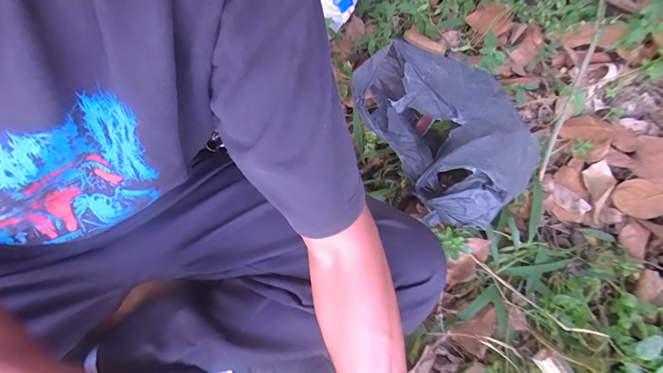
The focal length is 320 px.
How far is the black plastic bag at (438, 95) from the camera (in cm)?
45.0
